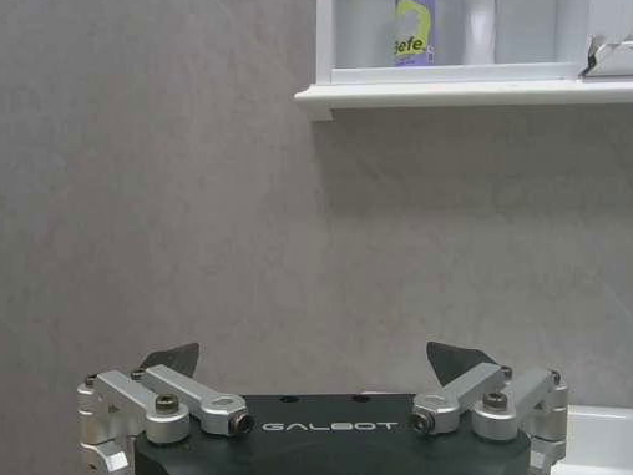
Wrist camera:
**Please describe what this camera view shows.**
A black and silver robot gripper is open at the bottom of the view, facing a plain grey wall. At the upper right is a white shelf unit holding a purple and yellow-green container and a white one. Part of a shiny silver object shows at the right edge of the shelf.

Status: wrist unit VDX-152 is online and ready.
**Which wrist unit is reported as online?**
VDX-152

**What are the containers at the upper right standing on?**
A white shelf

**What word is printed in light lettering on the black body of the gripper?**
GALBOT

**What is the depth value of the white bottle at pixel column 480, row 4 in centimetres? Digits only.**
56.2

